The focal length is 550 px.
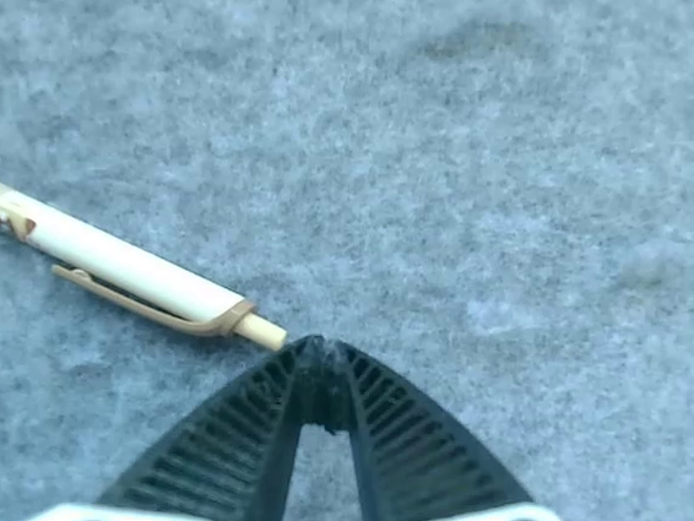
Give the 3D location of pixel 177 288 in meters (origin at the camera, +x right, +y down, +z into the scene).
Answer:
(-0.040, 0.007, 0.133)

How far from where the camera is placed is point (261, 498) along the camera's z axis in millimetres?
87

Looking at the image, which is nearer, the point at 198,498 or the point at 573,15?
the point at 198,498

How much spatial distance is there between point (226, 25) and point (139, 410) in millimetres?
103

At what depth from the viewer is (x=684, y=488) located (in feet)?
0.422

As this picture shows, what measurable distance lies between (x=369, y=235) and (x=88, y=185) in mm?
74

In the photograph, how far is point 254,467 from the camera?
9.1cm

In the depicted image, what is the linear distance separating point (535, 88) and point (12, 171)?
0.139 metres

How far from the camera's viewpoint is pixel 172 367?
0.138 metres

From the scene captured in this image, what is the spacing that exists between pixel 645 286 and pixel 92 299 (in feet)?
0.453

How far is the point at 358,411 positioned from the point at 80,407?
75 mm

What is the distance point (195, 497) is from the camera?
3.31 inches

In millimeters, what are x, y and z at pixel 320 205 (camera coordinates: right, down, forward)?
(-7, -14, 143)

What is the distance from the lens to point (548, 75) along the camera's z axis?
14.5cm

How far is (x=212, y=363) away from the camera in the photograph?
0.452 feet

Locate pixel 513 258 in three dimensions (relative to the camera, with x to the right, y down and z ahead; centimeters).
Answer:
(4.2, -0.1, 13.8)

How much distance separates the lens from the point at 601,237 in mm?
138

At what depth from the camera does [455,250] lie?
0.139 metres

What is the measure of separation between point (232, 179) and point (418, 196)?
0.049 metres

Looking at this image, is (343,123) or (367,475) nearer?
(367,475)

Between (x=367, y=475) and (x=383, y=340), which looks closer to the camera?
(x=367, y=475)
